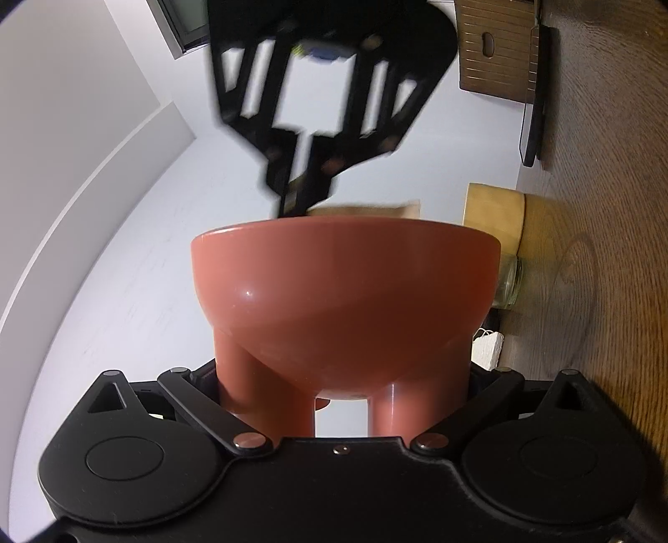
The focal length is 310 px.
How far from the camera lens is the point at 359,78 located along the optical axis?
0.109 m

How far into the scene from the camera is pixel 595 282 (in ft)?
0.313

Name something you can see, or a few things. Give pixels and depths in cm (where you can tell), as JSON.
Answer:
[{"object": "glass jar", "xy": [507, 282]}, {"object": "bowl", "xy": [344, 292], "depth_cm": 6.6}, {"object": "wooden table", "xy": [605, 250], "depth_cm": 9.0}]

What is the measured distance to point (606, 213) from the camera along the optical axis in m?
0.091

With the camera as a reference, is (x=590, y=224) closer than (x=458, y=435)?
No

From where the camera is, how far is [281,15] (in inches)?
3.79

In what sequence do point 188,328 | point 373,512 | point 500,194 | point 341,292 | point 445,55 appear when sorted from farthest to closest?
point 188,328
point 500,194
point 445,55
point 341,292
point 373,512

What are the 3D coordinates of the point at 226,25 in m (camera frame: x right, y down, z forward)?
(-0.053, -0.111, 0.097)

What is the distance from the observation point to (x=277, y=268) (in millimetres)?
67

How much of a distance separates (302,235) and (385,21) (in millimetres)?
110

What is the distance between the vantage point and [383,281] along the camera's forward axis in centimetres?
6.6

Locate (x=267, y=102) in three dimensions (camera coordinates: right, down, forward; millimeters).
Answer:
(-34, -76, 118)

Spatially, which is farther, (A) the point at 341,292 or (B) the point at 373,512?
(A) the point at 341,292

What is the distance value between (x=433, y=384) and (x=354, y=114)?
0.106 meters

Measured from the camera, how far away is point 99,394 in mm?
68

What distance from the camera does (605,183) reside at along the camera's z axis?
0.092 m

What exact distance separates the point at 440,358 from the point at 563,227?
14.3 cm
